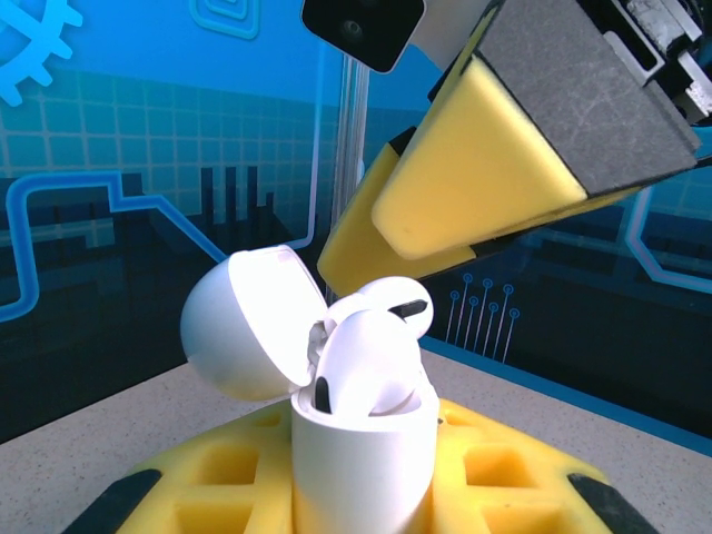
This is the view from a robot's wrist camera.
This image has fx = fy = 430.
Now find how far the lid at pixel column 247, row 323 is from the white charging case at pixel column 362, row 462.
Somewhere around 2.2 cm.

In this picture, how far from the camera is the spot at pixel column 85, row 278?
About 51.8 cm.

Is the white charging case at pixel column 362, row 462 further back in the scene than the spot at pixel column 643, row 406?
No

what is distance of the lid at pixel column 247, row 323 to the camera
About 5.2 cm.

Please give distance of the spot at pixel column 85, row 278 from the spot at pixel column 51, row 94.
Looks like 20.7 cm.

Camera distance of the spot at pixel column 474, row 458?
Approximately 6.8 cm.

